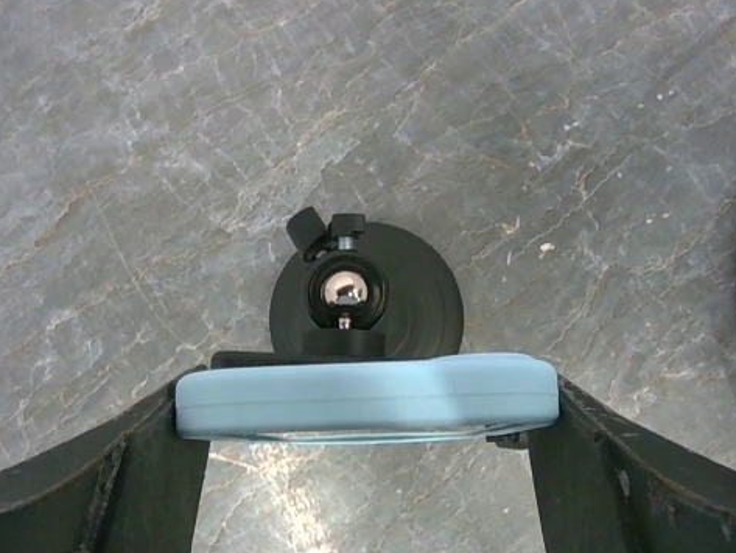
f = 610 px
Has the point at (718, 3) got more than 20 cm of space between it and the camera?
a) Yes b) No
a)
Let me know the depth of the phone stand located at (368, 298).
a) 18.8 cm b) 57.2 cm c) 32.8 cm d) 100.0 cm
a)
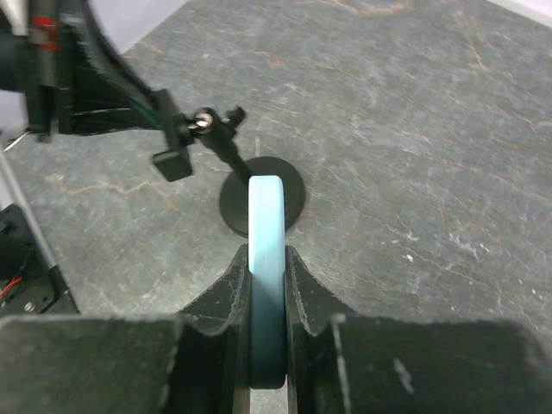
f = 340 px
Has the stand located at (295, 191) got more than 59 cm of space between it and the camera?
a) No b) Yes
a)
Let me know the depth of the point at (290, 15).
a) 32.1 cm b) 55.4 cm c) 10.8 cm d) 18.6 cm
b)
